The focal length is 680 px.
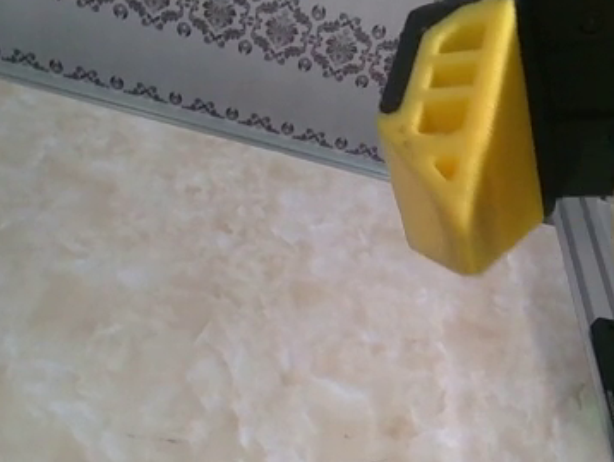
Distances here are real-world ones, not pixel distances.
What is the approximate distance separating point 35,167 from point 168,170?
103 millimetres

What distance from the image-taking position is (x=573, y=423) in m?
0.499

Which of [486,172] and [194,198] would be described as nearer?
[486,172]

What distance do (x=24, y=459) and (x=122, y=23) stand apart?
1.433ft

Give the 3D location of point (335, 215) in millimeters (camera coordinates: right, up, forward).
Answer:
(27, 13, 608)

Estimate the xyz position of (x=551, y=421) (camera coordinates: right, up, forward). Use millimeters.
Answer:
(189, -147, 496)

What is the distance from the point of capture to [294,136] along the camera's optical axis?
748 mm

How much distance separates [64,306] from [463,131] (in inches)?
15.82

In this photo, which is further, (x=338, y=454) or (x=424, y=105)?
(x=338, y=454)

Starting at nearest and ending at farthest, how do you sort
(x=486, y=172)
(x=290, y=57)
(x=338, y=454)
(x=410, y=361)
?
(x=486, y=172) < (x=338, y=454) < (x=410, y=361) < (x=290, y=57)

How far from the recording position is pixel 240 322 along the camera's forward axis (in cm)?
49.9

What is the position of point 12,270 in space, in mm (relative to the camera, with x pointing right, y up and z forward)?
(-202, -28, 488)

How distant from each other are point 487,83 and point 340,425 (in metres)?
0.356

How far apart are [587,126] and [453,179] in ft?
0.235

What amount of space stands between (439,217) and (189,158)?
509mm

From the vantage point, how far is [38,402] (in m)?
0.422

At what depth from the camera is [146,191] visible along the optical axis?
1.884 feet

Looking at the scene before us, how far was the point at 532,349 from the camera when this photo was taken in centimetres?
54.6

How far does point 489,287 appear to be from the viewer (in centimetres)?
58.7

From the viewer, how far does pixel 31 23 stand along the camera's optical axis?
0.694 metres

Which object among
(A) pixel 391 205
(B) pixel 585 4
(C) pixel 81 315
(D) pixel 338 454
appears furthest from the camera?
(A) pixel 391 205

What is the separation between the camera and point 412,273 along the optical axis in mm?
578

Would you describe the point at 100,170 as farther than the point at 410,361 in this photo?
Yes
